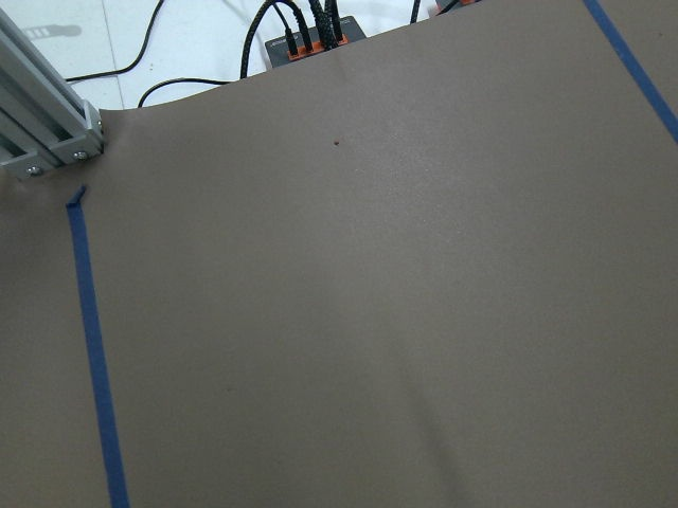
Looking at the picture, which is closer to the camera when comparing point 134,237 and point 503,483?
point 503,483

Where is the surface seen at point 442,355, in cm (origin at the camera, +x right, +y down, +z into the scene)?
(6.0, 6.0, 28.6)

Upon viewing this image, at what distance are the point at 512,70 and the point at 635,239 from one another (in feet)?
0.475

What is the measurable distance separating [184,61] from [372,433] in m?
0.424

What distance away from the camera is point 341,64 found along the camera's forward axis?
364mm

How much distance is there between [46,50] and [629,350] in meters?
0.619

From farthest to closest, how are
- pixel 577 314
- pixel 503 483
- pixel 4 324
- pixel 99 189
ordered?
pixel 99 189 → pixel 4 324 → pixel 577 314 → pixel 503 483

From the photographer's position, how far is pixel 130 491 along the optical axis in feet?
0.894

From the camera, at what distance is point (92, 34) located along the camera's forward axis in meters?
0.538

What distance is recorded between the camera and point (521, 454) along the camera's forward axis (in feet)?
0.867

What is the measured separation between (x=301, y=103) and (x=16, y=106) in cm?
17.8

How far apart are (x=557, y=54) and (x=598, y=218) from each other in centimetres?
13.0

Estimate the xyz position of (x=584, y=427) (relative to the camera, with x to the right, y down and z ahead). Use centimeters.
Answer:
(13.3, 9.5, 26.7)

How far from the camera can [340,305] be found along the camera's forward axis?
30.1cm

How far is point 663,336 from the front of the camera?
28.0 centimetres

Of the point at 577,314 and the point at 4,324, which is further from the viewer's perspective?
the point at 4,324

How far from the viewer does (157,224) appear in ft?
1.082

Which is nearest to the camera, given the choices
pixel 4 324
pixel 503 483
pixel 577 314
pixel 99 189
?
pixel 503 483

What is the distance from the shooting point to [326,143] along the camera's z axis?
0.342m

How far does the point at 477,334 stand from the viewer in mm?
288

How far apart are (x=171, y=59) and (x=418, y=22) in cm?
27.8

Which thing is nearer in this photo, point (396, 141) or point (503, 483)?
point (503, 483)

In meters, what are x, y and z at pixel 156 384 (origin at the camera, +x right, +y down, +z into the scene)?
(-0.110, 0.079, 0.293)
